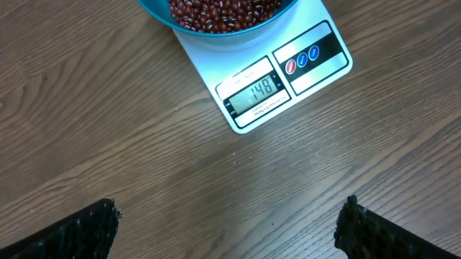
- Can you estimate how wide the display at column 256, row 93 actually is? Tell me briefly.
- The true width of the display at column 256, row 93 is 2.1 centimeters.
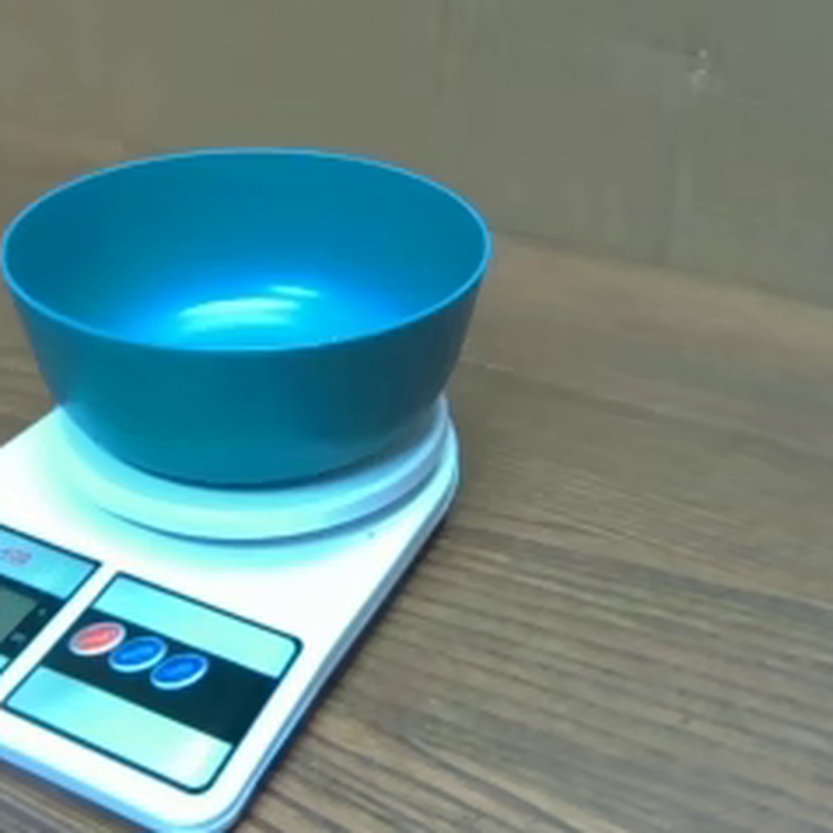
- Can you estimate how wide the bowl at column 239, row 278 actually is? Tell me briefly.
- The true width of the bowl at column 239, row 278 is 13.7 centimeters.
